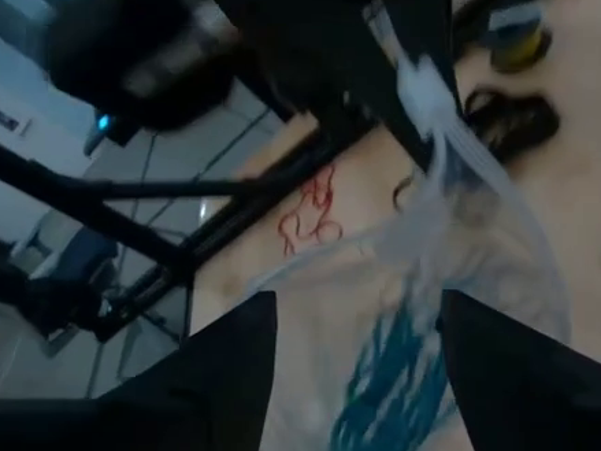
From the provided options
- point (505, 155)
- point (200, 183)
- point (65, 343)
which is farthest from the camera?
point (65, 343)

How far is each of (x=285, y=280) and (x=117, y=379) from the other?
6.654 feet

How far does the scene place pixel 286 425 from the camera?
0.45 metres

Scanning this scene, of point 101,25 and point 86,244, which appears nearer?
point 101,25

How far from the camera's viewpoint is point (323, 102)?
591mm

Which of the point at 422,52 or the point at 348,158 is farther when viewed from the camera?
the point at 348,158

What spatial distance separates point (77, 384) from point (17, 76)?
10.802 feet

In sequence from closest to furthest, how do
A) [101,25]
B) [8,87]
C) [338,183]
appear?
[101,25]
[338,183]
[8,87]

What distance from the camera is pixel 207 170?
2.95 m

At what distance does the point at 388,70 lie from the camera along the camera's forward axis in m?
0.11

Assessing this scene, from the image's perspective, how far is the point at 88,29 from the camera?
5.17 inches

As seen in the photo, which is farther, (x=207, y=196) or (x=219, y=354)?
(x=207, y=196)

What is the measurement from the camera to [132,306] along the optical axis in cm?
84.7

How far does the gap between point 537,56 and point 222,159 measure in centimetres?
253.1

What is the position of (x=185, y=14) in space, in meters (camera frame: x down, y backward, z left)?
(-0.068, -0.144, 0.037)

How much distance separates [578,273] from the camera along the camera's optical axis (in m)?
0.33

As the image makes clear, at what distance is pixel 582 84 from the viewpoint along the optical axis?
1.351 ft

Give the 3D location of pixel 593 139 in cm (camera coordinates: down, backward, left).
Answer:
(-7.5, -37.5, -25.5)

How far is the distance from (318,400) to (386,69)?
15.23 inches

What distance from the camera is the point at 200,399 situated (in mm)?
58

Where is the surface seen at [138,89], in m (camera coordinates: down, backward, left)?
(-0.046, -0.153, 0.055)

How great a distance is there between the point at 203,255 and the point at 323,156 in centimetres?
27.2

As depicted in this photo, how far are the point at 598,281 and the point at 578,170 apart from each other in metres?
0.11
